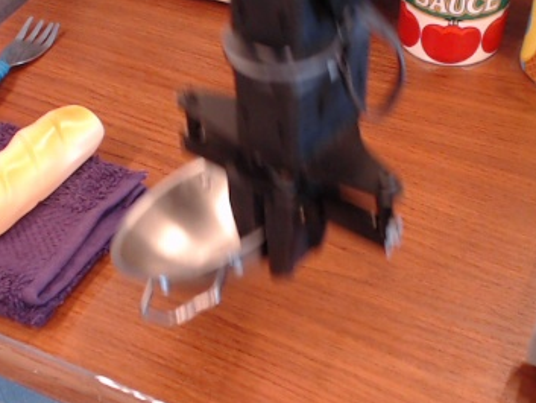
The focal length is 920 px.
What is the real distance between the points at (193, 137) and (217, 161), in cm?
1.4
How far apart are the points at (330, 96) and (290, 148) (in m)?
0.02
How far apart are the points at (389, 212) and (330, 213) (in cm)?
2.5
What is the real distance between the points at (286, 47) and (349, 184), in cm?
5.6
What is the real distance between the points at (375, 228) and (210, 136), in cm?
8.2
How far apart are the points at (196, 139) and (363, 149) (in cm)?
7.3
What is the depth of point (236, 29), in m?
0.31
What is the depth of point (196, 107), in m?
0.36
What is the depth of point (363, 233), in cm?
34.2
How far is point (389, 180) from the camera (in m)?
0.33
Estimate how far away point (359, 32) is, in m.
0.33
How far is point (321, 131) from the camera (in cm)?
33.8
